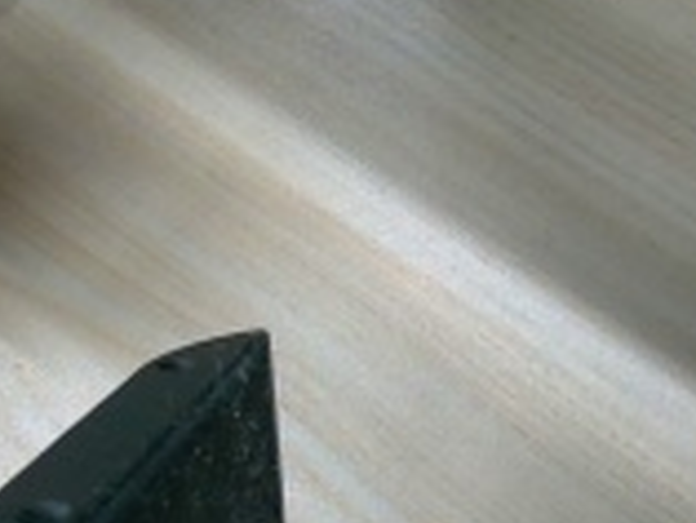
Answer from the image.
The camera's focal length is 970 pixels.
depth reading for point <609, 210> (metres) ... 0.144
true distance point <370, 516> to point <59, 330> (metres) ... 0.060
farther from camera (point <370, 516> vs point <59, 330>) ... point <59, 330>
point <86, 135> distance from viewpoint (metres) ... 0.177
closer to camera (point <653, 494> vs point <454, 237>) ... point <653, 494>
